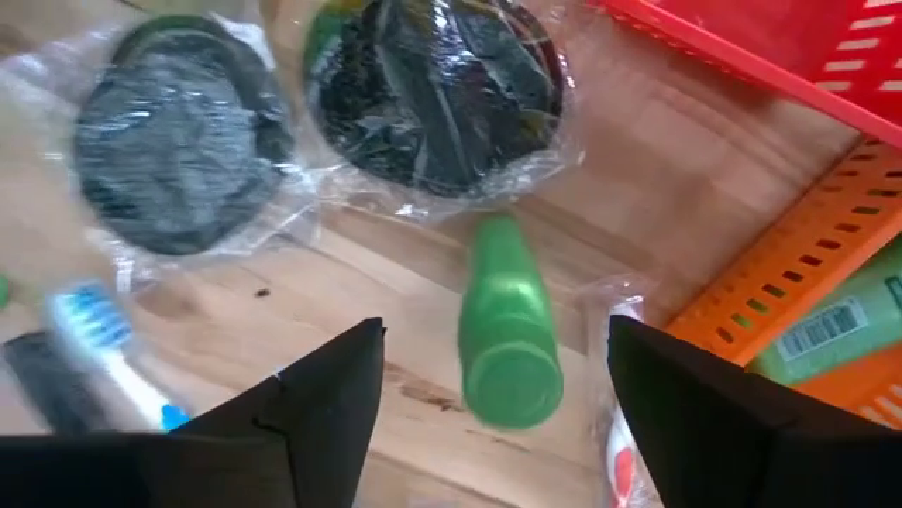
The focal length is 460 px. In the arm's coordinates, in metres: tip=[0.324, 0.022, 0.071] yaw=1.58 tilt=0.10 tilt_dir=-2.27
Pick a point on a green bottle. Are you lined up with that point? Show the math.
Green bottle: at (505, 332)
Going straight down, the gripper lands at: (503, 333)
Error right in the picture ≈ 0.000 m
Error up in the picture ≈ 0.004 m
Picture right, in the arm's axes = (cos(yaw), sin(yaw)) = (cos(1.58), sin(1.58)) = (-0.009, 1.000)
Picture up, in the arm's axes = (-sin(yaw), cos(yaw)) = (-1.000, -0.009)
Move = error right · picture right + error up · picture up = 0.000 · (-0.009, 1.000) + 0.004 · (-1.000, -0.009) = (-0.004, 0.000) m
Goal = tip + move = (0.324, 0.022) + (-0.004, 0.000) = (0.320, 0.022) m
Length of the move = √((-0.004)² + 0.000²) = 0.004 m
Lined up (within 0.02 m)? 0.004 < 0.02, so yes
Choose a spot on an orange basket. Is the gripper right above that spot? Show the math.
Orange basket: at (835, 227)
Going straight down, the gripper lands at: (503, 333)
Error right in the picture ≈ 0.109 m
Error up in the picture ≈ 0.015 m
Picture right, in the arm's axes = (cos(yaw), sin(yaw)) = (cos(1.58), sin(1.58)) = (-0.009, 1.000)
Picture up, in the arm's axes = (-sin(yaw), cos(yaw)) = (-1.000, -0.009)
Move = error right · picture right + error up · picture up = 0.109 · (-0.009, 1.000) + 0.015 · (-1.000, -0.009) = (-0.016, 0.109) m
Goal = tip + move = (0.324, 0.022) + (-0.016, 0.109) = (0.308, 0.131) m
Length of the move = √((-0.016)² + 0.109²) = 0.110 m
Lined up (within 0.02 m)? 0.110 ≥ 0.02, so no
